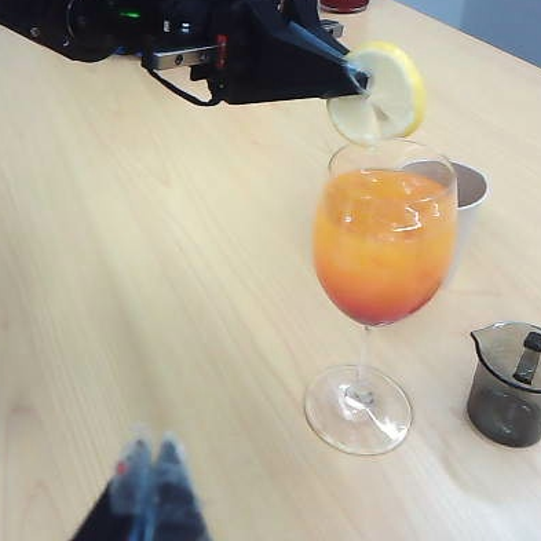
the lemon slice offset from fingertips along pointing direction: 257 mm
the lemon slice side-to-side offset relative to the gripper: Right 97 mm
